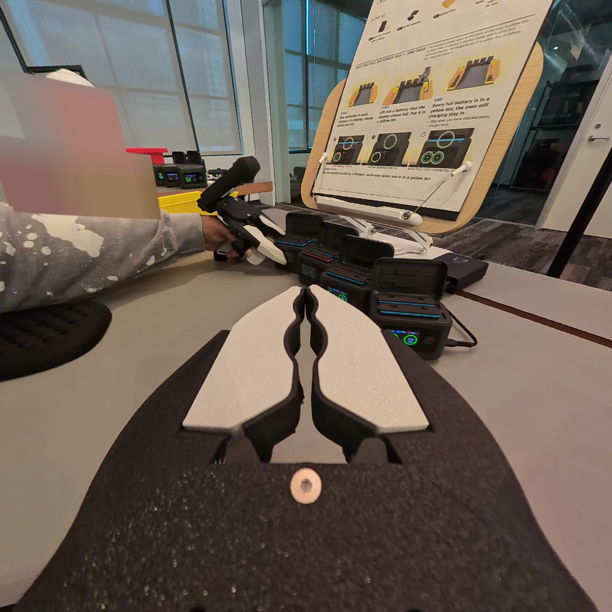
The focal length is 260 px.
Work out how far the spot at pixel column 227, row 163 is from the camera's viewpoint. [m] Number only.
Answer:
4.031
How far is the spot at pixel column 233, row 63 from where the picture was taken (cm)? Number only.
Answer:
358.7
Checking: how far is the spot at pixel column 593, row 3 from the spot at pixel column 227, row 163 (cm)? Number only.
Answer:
475.5
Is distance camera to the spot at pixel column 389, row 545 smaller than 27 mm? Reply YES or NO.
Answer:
NO
